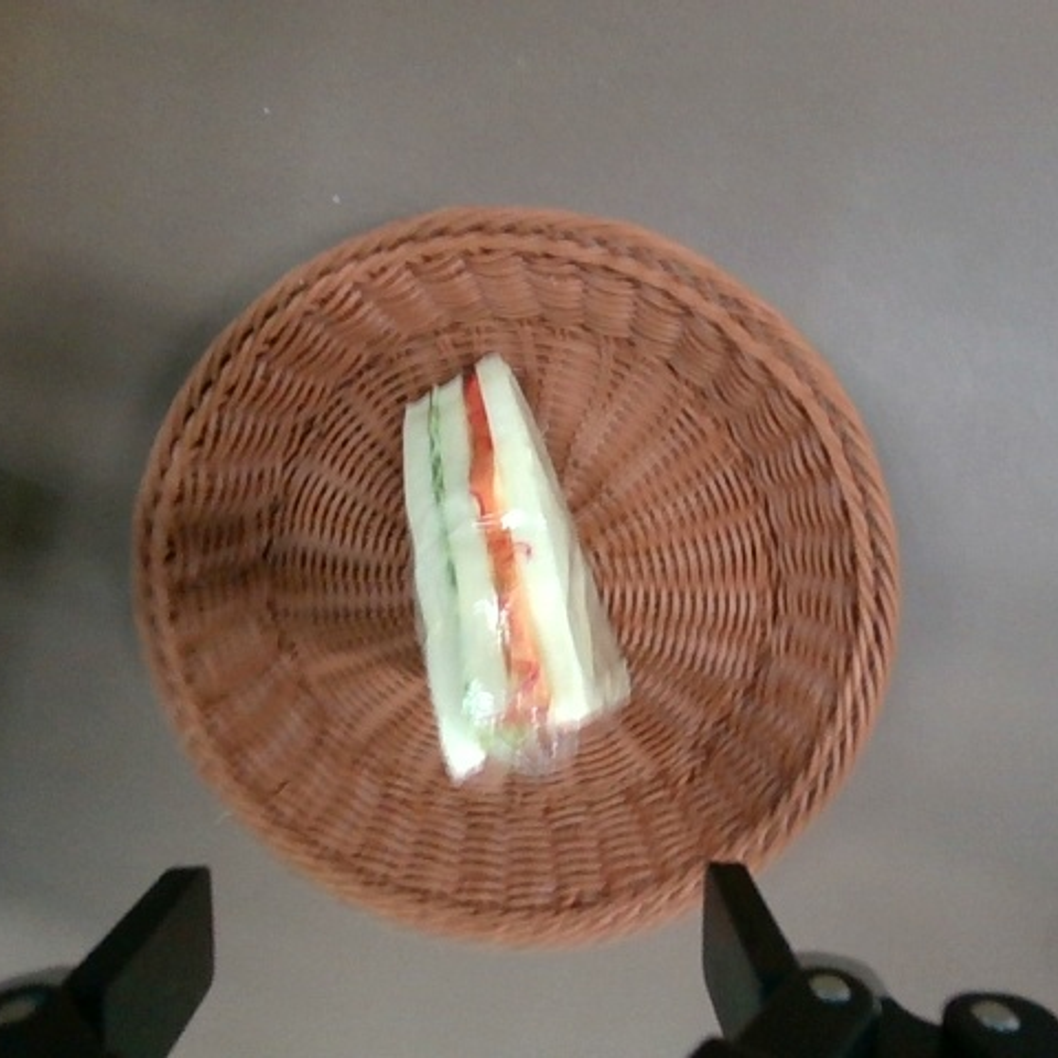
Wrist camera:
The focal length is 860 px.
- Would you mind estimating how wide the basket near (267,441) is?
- Around 28.9 cm
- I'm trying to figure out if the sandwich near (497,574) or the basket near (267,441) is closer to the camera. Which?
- The sandwich
